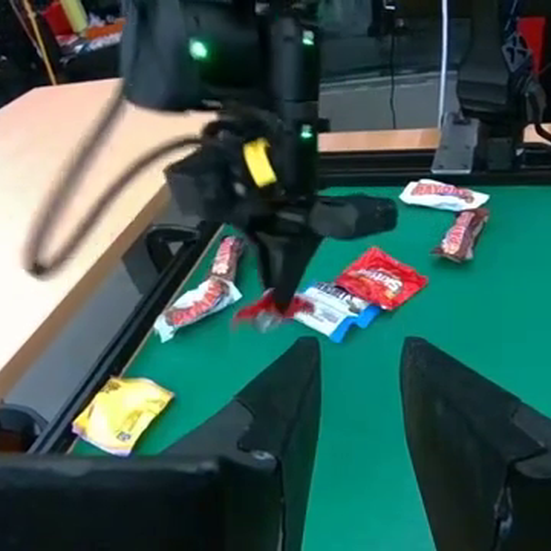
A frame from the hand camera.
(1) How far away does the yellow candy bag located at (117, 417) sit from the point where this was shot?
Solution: ~44.3 centimeters
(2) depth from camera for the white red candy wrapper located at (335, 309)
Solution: ~50.2 centimeters
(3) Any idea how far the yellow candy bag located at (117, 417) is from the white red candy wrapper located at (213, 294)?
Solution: ~15.8 centimeters
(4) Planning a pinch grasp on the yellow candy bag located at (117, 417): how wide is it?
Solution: ~7.1 centimeters
